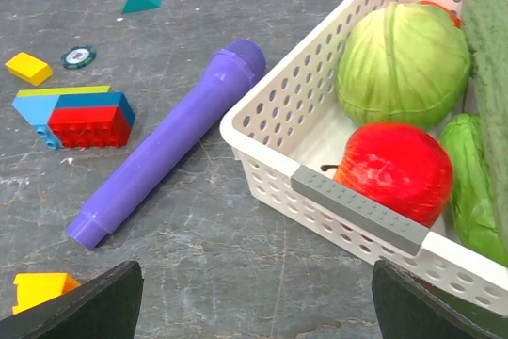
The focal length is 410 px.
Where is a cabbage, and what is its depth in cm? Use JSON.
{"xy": [404, 59], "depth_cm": 28.0}
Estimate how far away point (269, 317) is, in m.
0.277
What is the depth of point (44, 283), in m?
0.275
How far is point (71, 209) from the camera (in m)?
0.348
